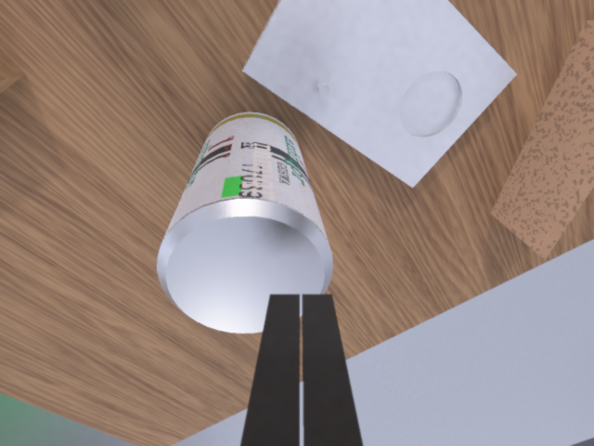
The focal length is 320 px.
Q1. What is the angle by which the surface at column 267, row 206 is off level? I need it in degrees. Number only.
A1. 46

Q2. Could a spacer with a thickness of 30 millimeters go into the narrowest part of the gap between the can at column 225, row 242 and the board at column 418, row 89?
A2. No.

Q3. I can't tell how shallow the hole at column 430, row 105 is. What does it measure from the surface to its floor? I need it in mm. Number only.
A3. 3

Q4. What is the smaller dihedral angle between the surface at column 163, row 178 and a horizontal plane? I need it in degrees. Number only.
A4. 0

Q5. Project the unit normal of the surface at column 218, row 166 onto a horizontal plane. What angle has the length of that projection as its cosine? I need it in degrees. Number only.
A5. 0

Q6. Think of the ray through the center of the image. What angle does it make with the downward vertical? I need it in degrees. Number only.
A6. 33

